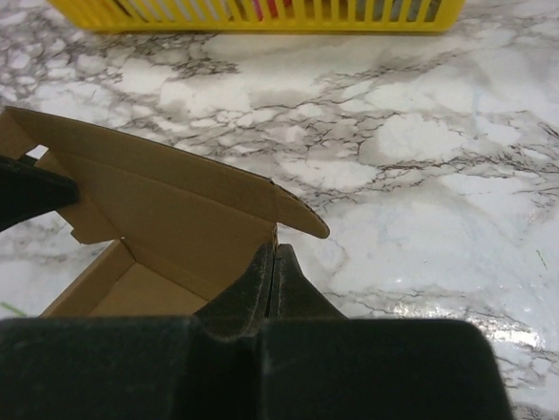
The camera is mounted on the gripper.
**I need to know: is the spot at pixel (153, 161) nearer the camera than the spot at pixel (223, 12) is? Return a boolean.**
True

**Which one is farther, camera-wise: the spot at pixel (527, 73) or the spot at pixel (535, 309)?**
The spot at pixel (527, 73)

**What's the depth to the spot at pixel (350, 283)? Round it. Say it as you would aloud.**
Twenty-six centimetres

